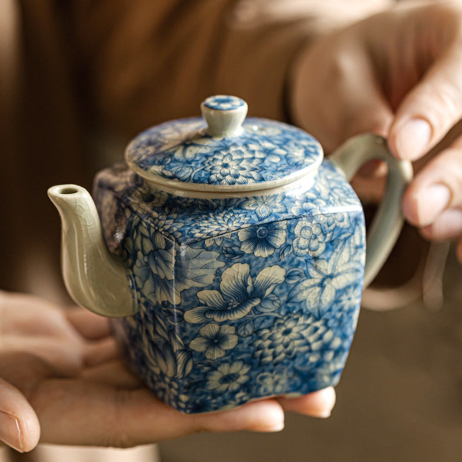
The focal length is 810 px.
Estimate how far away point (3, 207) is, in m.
0.442
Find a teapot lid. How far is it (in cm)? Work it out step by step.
Position in the image: (224, 151)
Edge pixels: (125, 152), (321, 151)
Size in the image = √((321 - 125)² + (152 - 151)²) = 196 px
Physical size ≈ 7.0 cm
Depth = focal length · physical size / size in the image = 810 · 7.0 / 196 = 28.9 cm
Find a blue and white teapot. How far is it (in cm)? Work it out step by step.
Position in the image: (227, 254)
Edge pixels: (63, 272), (398, 231)
Size in the image = √((398 - 63)² + (272 - 231)²) = 337 px
Physical size ≈ 12.1 cm
Depth = focal length · physical size / size in the image = 810 · 12.1 / 337 = 29.1 cm
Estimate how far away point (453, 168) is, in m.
0.337
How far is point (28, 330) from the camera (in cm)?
36.8
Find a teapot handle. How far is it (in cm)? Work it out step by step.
Position in the image: (390, 199)
Edge pixels: (369, 133), (371, 281)
Size in the image = √((371 - 369)² + (281 - 133)²) = 148 px
Physical size ≈ 6.1 cm
Depth = focal length · physical size / size in the image = 810 · 6.1 / 148 = 33.4 cm
